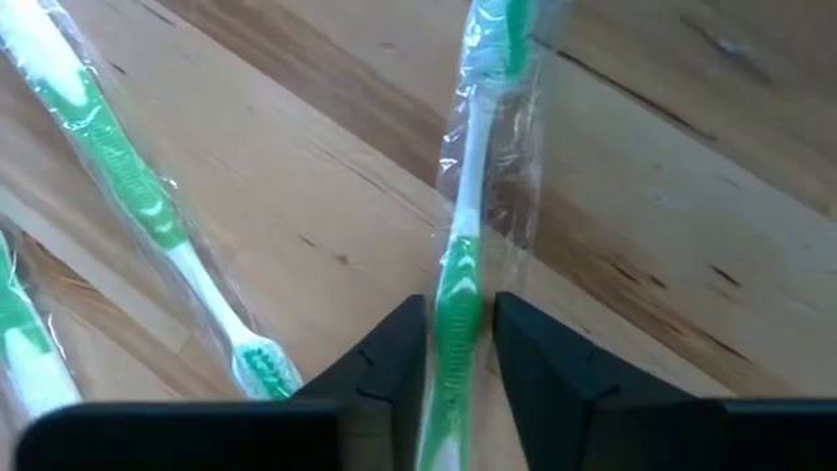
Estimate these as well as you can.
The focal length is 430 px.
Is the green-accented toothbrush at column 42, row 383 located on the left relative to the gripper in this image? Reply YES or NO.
YES
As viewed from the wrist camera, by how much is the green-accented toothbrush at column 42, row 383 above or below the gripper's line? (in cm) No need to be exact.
down 3
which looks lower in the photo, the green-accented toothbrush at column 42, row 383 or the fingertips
the green-accented toothbrush at column 42, row 383
